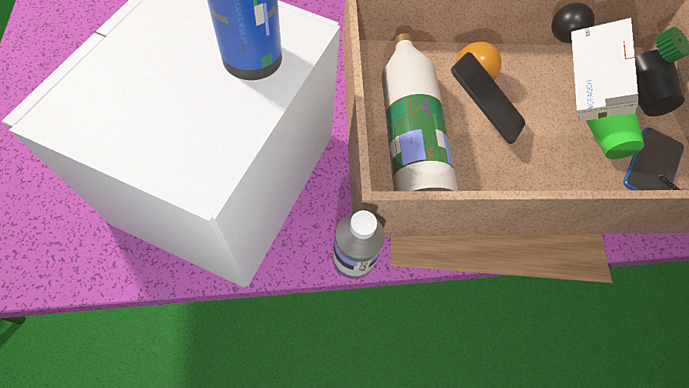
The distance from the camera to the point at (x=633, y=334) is 59.2 inches.
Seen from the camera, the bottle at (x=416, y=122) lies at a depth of 23.5 inches.
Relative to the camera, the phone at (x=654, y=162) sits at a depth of 27.3 inches.
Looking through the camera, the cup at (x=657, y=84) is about 27.4 inches away.
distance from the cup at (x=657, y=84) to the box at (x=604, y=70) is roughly 6.0 inches
